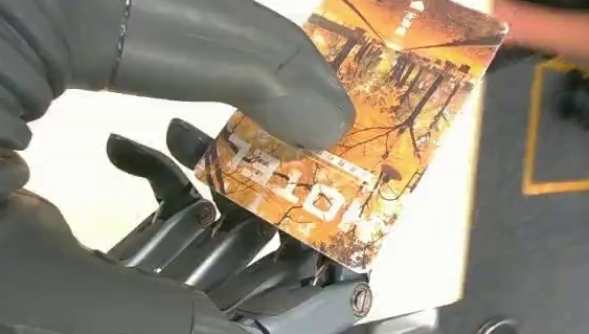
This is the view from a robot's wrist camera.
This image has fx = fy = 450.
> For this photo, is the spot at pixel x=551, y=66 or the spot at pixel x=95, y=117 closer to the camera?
the spot at pixel x=95, y=117
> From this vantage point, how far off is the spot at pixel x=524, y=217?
1.81 meters
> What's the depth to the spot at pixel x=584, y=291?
2.15 meters
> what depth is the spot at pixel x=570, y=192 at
1.99 meters
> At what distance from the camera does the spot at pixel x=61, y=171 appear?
0.30 meters
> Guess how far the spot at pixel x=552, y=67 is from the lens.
1.79 meters
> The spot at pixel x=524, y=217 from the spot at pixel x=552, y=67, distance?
0.63 meters
